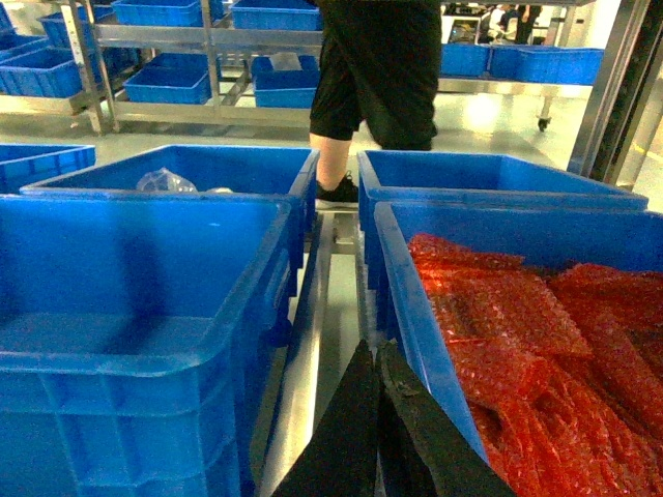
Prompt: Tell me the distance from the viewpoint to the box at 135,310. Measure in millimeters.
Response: About 531 millimeters.

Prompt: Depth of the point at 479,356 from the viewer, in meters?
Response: Looks like 0.332 meters.

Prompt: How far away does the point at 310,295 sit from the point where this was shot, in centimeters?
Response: Its depth is about 53.4 centimeters.

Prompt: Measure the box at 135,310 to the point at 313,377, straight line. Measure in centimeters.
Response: approx 27.2 centimeters

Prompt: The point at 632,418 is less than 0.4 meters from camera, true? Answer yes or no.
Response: yes

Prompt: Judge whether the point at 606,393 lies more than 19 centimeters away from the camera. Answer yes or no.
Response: yes

